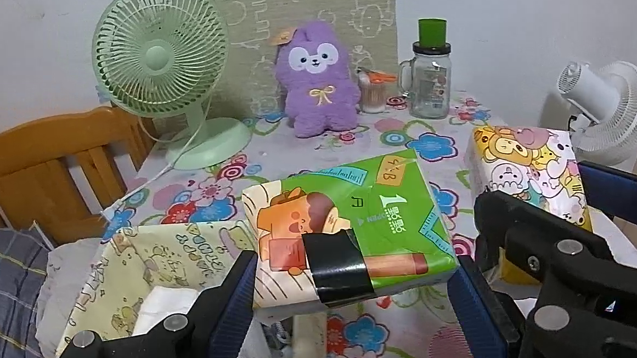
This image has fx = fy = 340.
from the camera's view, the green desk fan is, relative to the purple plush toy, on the left.
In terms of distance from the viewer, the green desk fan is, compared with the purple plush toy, closer.
